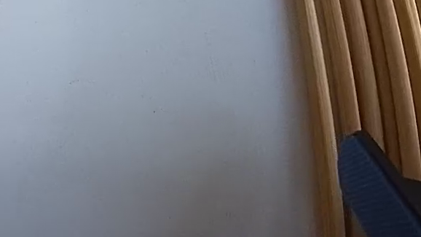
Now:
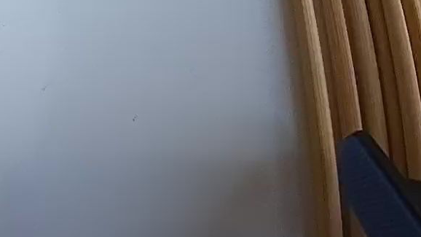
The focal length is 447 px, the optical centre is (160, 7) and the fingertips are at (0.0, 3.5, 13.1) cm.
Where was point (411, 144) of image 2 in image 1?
[405, 145]
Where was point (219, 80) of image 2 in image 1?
[229, 80]
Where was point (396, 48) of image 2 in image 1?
[391, 54]
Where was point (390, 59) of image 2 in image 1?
[385, 64]
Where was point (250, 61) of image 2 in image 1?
[255, 64]
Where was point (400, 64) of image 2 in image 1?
[395, 69]
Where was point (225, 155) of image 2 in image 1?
[234, 149]
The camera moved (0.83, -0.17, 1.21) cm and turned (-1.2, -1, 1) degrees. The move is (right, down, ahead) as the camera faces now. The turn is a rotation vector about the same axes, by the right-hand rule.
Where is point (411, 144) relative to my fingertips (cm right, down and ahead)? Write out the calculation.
Same point in image 1: (405, 145)
Lens distortion: too large to triangulate
Estimated depth: about 11.9 cm
Right of the camera: about 7.8 cm
Down from the camera: about 4.3 cm
Offset = (right, down, depth) - fingertips = (7.8, 4.3, 11.9) - (0.0, 3.5, 13.1) = (7.8, 0.8, -1.2) cm
Is that point where the fingertips would close? no
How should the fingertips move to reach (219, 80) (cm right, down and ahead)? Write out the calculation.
Same point in image 1: (229, 80)
Lens distortion: small
With the camera's turn undone = (229, 80) rotated by (1.2, 1, -1) degrees = (238, 69)
Parallax in x = 238 - 219 = 19 px
Pixels from centre = 238 - 160 = 78 px
Depth = (focal length * move right - pixels from centre * move ahead) / parallax = (447 * 0.83 - 78 * 1.21) / 19 = (371.01 - 94.38) / 19 = 276.63 / 19 = 14.6 cm
Right of the camera = (x - centre x) * depth / focal length = (219 - 160) * 14.6 / 447 = 1.9 cm
Down from the camera = (y - centre y) * depth / focal length = (80 - 7) * 14.6 / 447 = 2.4 cm
Offset = (right, down, depth) - fingertips = (1.9, 2.4, 14.6) - (0.0, 3.5, 13.1) = (1.9, -1.1, 1.5) cm
Is that point where the fingertips would close? no
